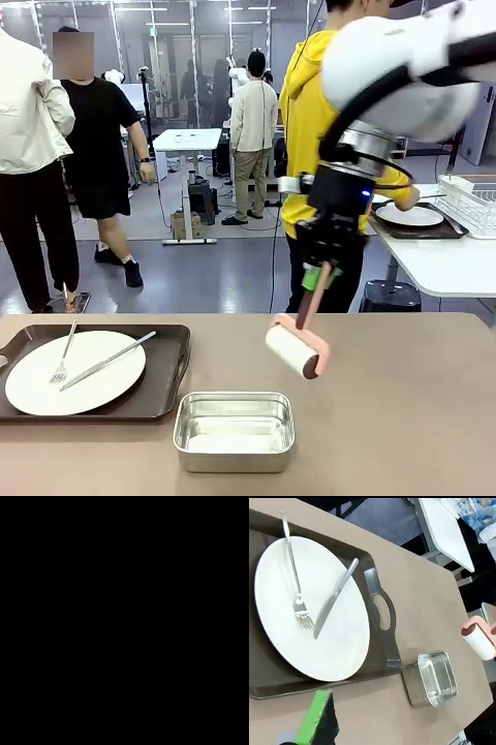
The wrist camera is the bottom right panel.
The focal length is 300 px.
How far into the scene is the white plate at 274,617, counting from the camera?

about 43.3 centimeters

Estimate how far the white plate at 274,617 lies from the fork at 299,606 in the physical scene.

about 5.8 centimeters

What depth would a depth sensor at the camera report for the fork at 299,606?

about 48.1 centimeters

